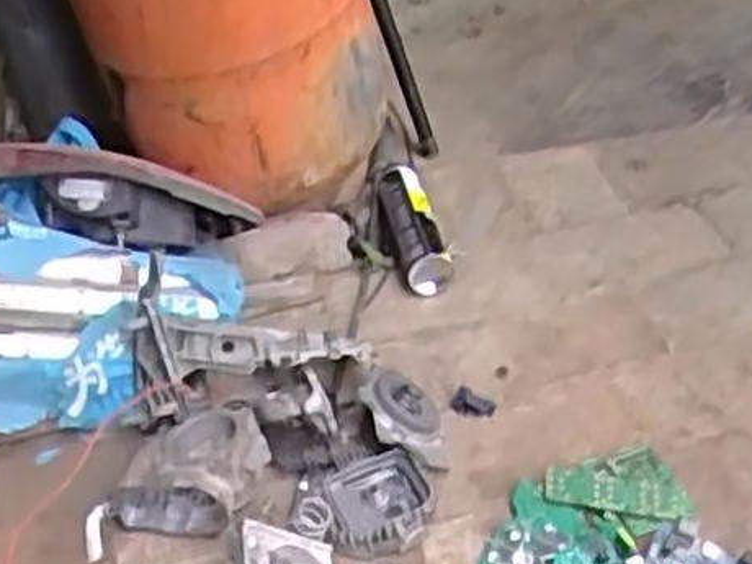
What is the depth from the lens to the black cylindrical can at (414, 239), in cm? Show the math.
Edges: (387, 168), (436, 295)
Real size across the line of sight ≈ 15.0 cm
Size in the image = √((436 − 387)² + (295 − 168)²) = 136 px
Focal length ≈ 1080 px
Distance from the camera = focal length × real size ÷ size in the image = 1080 × 15.0 ÷ 136 = 119.1 cm
